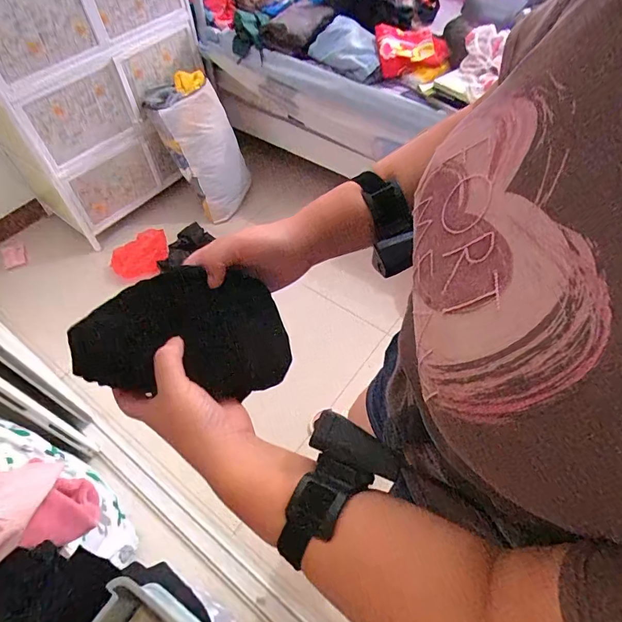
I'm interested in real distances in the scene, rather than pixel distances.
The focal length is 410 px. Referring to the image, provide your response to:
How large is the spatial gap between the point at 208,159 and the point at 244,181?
150mm

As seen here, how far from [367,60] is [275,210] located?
28.63 inches

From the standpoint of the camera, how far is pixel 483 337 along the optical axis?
7.65 inches

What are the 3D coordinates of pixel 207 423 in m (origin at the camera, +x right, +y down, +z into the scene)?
(-0.083, 0.091, 0.332)

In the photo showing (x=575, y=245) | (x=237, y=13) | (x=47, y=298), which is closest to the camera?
(x=575, y=245)

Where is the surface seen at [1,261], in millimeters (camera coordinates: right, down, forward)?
(-1167, -186, 1555)

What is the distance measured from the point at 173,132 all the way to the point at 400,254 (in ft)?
4.221

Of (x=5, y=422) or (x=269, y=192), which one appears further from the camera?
(x=269, y=192)

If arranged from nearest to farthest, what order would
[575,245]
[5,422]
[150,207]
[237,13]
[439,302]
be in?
[575,245], [439,302], [5,422], [237,13], [150,207]

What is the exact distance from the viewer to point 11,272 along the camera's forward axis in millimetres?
1536

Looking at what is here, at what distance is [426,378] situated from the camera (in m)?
0.225

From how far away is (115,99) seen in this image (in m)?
1.347

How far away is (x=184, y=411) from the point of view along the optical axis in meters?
0.336

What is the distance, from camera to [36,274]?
5.040ft

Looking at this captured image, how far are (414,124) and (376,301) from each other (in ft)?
1.851

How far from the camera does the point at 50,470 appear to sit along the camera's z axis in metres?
0.519

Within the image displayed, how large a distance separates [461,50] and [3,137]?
1433 mm

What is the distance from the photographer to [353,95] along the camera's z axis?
125.9 cm

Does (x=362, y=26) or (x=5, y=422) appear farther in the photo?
(x=362, y=26)

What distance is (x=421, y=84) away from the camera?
47.82 inches

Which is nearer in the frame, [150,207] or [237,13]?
[237,13]

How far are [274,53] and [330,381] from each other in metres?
1.098

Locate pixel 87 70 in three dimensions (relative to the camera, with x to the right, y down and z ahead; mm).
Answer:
(-671, -722, 1241)
